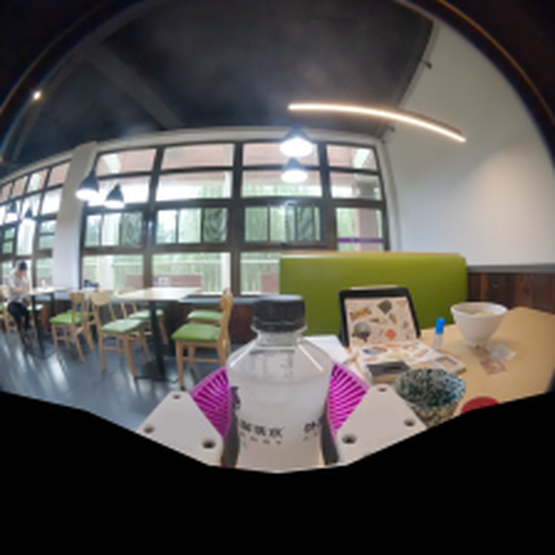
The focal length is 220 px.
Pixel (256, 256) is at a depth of 2.970 m.
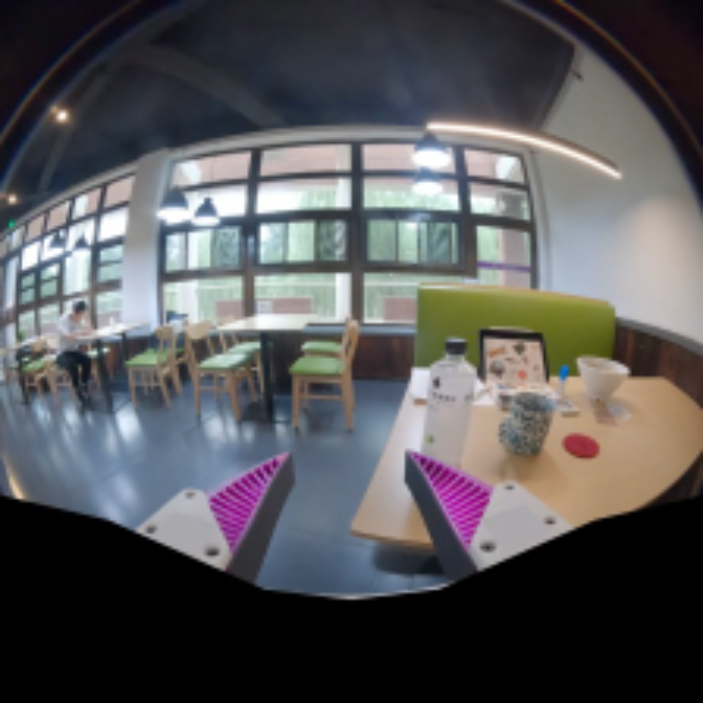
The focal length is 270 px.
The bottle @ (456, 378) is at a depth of 0.357 m.
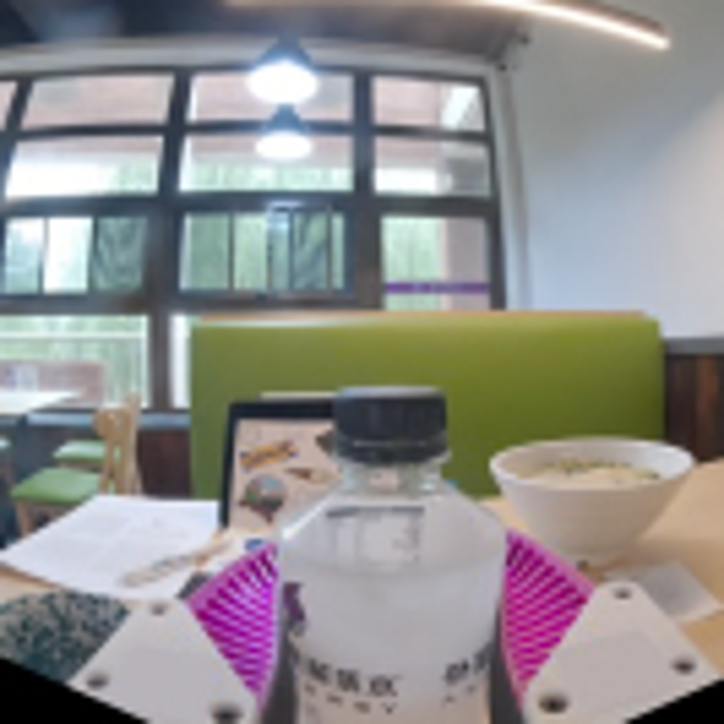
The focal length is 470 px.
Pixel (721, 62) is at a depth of 1.031 m.
